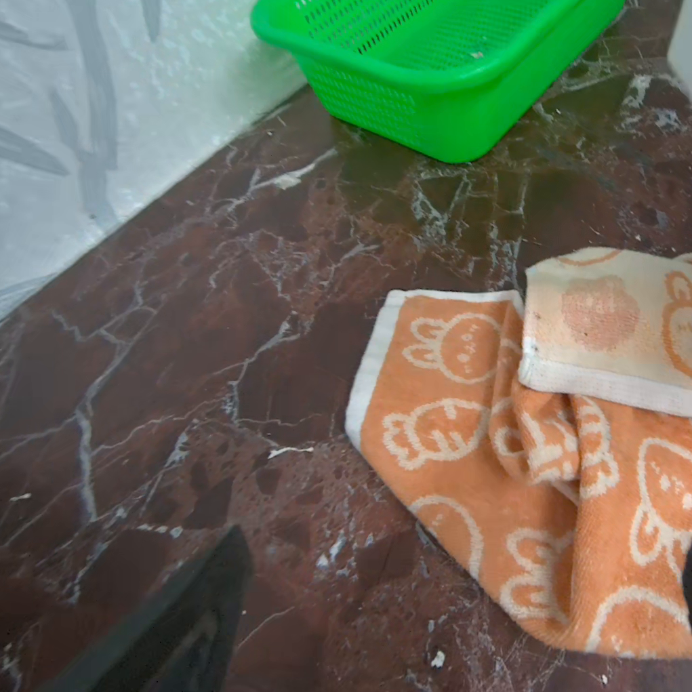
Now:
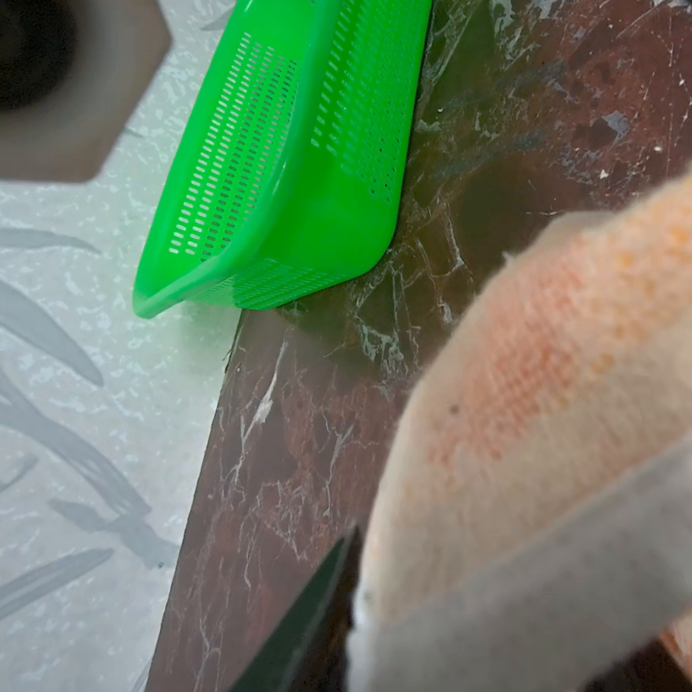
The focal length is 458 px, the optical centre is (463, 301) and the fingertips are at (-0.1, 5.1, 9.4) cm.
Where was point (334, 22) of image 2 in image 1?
[566, 8]
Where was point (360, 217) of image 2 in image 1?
[482, 132]
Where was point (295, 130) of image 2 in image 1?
[509, 50]
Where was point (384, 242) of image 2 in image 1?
[470, 156]
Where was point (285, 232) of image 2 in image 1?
[448, 98]
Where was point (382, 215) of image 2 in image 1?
[487, 139]
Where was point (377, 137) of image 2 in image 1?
[521, 93]
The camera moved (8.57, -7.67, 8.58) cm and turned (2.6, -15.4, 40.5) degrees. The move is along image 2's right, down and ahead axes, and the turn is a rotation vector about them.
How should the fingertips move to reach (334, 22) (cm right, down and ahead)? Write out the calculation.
Same point in image 1: (566, 8)
Lens distortion: small, but non-square pixels can throw off triangulation
Depth ≈ 25.4 cm
Right of the camera ≈ -7.2 cm
Down from the camera ≈ -14.5 cm
From the fingertips = (right, down, depth) − fingertips = (-7.2, -14.5, 25.4) − (-0.1, 5.1, 9.4) = (-7.1, -19.6, 16.0) cm
If I closed now, would that point be between the fingertips? no
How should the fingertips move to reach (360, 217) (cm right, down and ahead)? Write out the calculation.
Same point in image 1: (482, 132)
Lens distortion: small
Corrected for the turn = (482, 132) rotated by (-2.6, 15.4, -40.5) degrees = (488, 138)
Shift in x = 488 − 360 = 128 px
Pixels from centre = 488 − 463 = 25 px
Depth = (focal length × move right − pixels from centre × move ahead) / shift = (458 × 8.57 − 25 × 8.58) / 128 = (3925.06 − 214.5) / 128 = 3710.56 / 128 = 29.0 cm
Right of the camera ≈ -6.5 cm
Down from the camera ≈ -5.0 cm
From the fingertips = (right, down, depth) − fingertips = (-6.5, -5.0, 29.0) − (-0.1, 5.1, 9.4) = (-6.4, -10.1, 19.6) cm
If I closed now, would that point be between the fingertips? no
